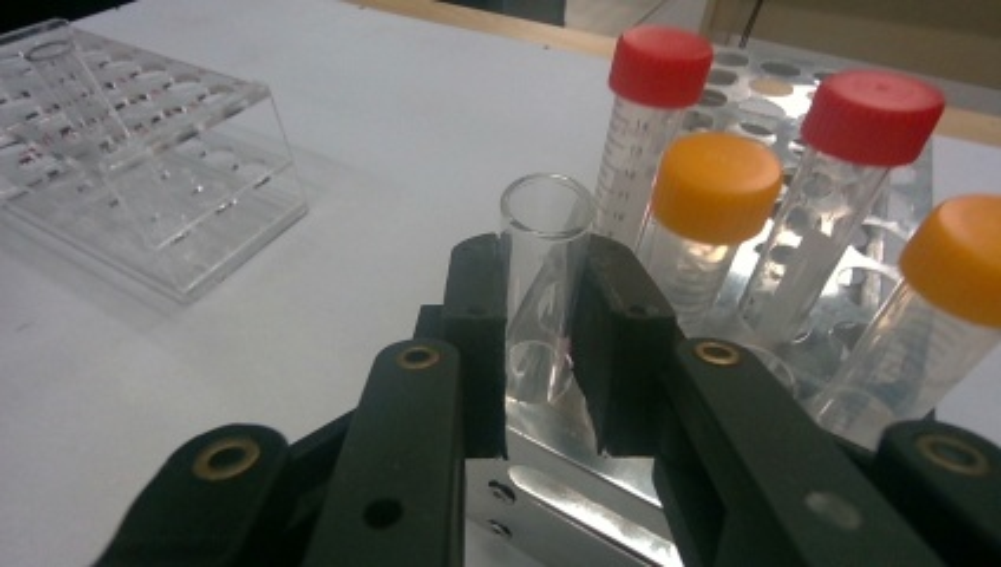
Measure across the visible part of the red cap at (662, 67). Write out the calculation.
Actual size ≈ 2.0 cm
Edge pixels: (614, 55), (703, 77)
Apparent size = √((703 - 614)² + (77 - 55)²) = 92 px
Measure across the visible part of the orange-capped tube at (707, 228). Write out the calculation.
Actual size ≈ 1.7 cm
Edge pixels: (655, 197), (738, 247)
Apparent size = √((738 - 655)² + (247 - 197)²) = 97 px
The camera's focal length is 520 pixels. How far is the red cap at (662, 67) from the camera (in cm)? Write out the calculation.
Depth = focal length × actual size / apparent size = 520 × 2.0 / 92 = 11.3 cm
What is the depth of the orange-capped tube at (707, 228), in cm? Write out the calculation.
Depth = focal length × actual size / apparent size = 520 × 1.7 / 97 = 9.1 cm
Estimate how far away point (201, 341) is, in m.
0.220
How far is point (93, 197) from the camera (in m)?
0.287
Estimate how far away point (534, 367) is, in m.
0.102
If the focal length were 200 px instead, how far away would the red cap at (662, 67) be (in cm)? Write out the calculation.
Depth = focal length × actual size / apparent size = 200 × 2.0 / 92 = 4.3 cm
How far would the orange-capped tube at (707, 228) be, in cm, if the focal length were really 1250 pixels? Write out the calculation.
Depth = focal length × actual size / apparent size = 1250 × 1.7 / 97 = 21.9 cm
